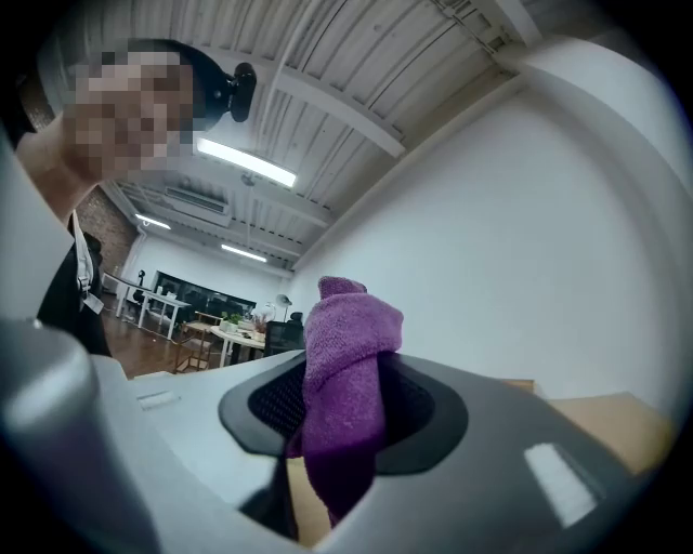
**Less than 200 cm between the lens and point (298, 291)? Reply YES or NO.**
NO

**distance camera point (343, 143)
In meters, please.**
1.594 m from the camera.

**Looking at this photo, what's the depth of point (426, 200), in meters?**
Its depth is about 1.153 m.

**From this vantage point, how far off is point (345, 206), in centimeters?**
I'd say 226.9 cm.

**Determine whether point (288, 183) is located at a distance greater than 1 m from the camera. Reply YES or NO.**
YES

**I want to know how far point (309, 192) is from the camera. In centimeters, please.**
239.6 cm, roughly.

